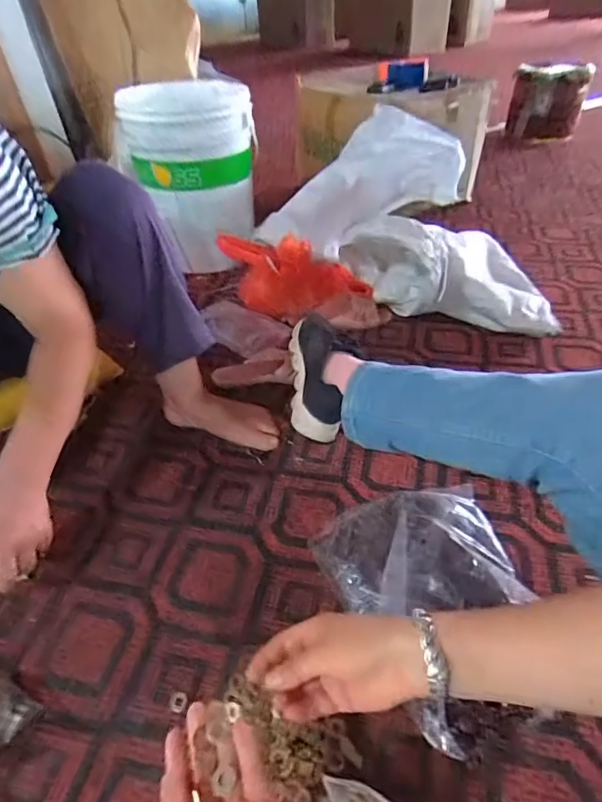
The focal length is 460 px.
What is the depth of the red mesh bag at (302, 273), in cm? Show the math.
Edges: (217, 238), (371, 298)
True span ≈ 36.3 cm
Apparent span = √((371 - 217)² + (298 - 238)²) = 165 px
Distance = focal length · true span / apparent span = 460 · 36.3 / 165 = 101.2 cm
